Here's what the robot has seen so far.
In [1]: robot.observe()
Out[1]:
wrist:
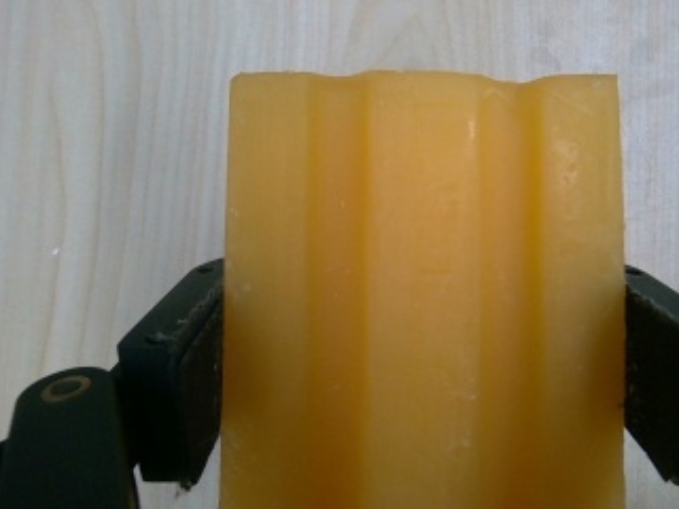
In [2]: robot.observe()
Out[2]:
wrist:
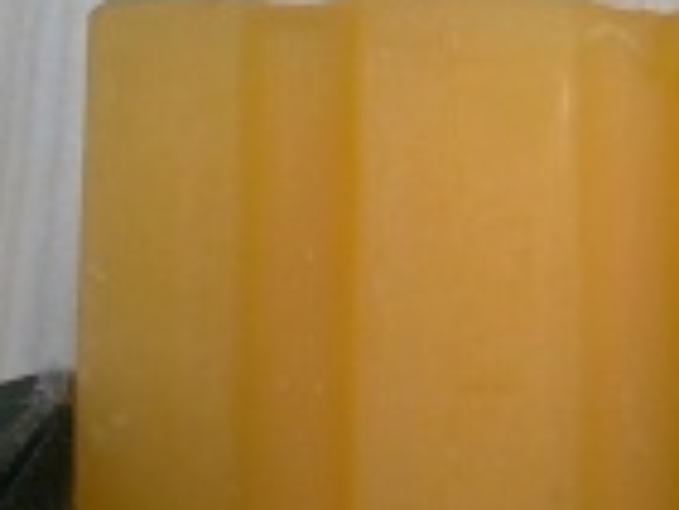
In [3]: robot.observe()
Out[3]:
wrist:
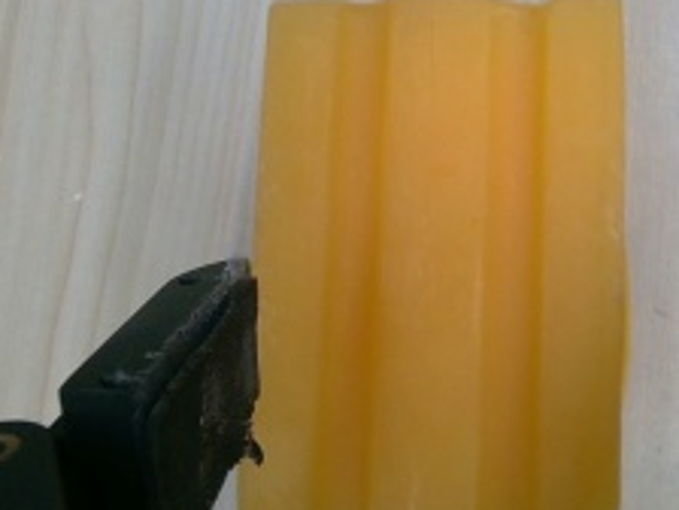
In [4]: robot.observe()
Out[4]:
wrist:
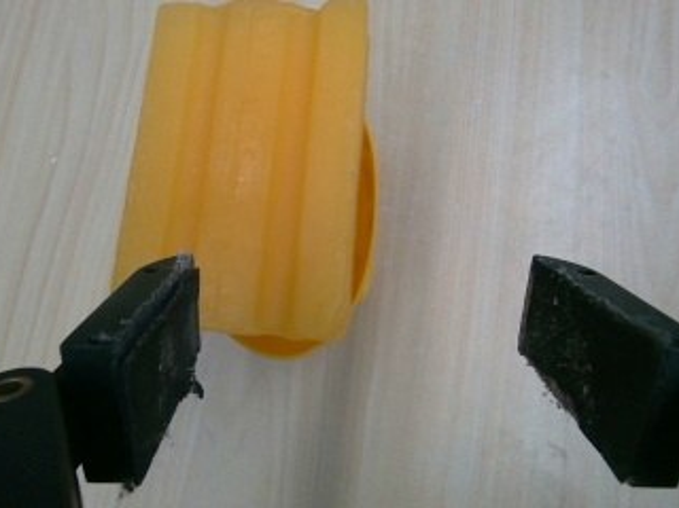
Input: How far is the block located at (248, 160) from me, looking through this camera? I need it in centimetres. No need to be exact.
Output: 13 cm
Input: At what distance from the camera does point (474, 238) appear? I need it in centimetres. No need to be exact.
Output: 21 cm
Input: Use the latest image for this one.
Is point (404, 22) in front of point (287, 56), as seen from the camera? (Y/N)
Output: N
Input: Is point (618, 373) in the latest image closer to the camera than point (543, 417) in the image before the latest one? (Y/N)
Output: Y
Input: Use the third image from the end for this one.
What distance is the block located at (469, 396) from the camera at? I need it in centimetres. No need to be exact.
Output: 7 cm
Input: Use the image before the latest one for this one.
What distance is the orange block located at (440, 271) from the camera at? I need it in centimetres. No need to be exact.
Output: 12 cm
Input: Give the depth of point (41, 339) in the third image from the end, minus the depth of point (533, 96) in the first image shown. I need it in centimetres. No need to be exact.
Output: 11 cm
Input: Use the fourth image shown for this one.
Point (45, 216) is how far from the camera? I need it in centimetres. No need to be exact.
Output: 23 cm
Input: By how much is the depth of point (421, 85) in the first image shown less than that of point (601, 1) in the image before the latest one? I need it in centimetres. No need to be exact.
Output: 5 cm
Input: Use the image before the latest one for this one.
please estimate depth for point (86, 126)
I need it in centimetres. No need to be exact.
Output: 24 cm
